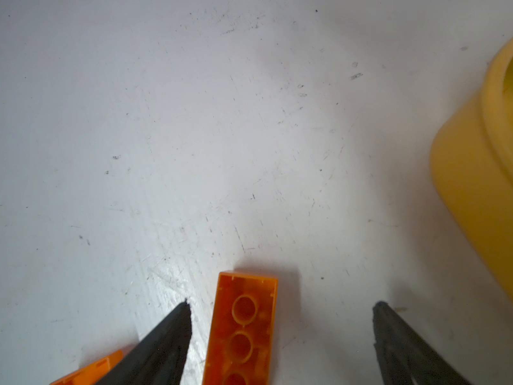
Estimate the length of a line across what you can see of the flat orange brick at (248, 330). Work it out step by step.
Real span ≈ 3.2 cm
Opposite edges: (211, 327), (273, 333)
Apparent span = sqrt((273 - 211)^2 + (333 - 327)^2) = 62 px
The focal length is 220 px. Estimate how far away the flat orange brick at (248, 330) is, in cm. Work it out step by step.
Distance from the camera = focal length * real span / apparent span = 220 * 3.2 / 62 = 11.4 cm
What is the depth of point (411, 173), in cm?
15.1
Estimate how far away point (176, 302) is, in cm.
13.2
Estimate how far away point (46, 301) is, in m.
0.134
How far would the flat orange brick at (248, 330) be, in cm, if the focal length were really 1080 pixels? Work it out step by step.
Distance from the camera = focal length * real span / apparent span = 1080 * 3.2 / 62 = 55.7 cm
